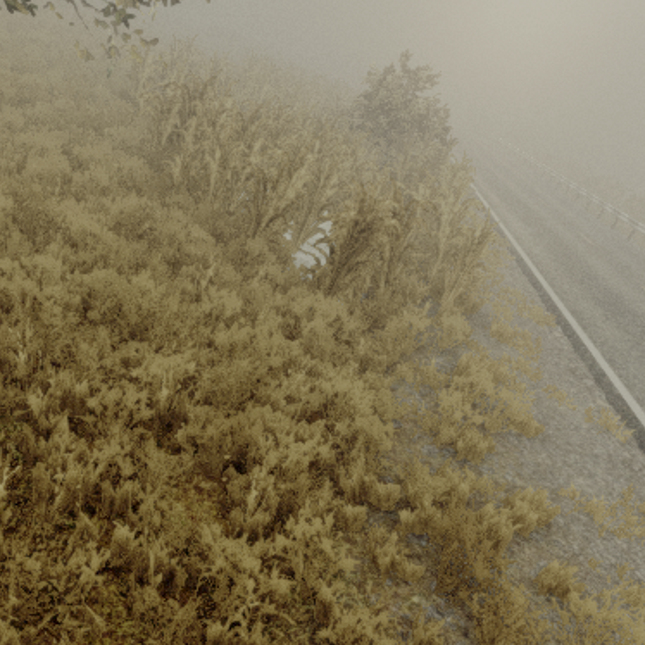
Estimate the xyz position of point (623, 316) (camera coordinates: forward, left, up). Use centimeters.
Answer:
(1244, -631, 9)

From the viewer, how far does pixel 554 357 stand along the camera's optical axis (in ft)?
30.7

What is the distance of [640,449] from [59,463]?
274 inches

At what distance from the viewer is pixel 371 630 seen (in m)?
3.18

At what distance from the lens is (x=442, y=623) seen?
3518 mm

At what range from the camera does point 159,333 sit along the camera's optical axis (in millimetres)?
5191

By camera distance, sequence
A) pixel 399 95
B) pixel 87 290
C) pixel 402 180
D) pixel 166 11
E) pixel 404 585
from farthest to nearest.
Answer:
1. pixel 166 11
2. pixel 399 95
3. pixel 402 180
4. pixel 87 290
5. pixel 404 585

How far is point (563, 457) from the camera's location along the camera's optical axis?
21.4 ft

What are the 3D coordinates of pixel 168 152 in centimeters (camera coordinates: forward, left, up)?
(1046, 299, 323)

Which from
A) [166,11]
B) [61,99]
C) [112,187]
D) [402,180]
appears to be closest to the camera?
[112,187]

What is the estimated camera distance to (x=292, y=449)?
4367mm

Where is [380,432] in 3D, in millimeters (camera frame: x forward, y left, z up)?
(4928, -490, -981)

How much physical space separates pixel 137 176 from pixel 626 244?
21186mm

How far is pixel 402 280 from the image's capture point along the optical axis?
9226mm

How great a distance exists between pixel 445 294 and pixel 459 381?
3.34 meters

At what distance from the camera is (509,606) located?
11.7 ft

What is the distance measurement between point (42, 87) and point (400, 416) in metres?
10.7

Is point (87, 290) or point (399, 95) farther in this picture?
point (399, 95)

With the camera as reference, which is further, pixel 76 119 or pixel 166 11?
pixel 166 11

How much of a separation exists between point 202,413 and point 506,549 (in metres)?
2.80

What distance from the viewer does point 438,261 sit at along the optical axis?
33.2ft

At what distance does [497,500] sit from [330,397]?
6.00 feet

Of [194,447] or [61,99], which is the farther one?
[61,99]
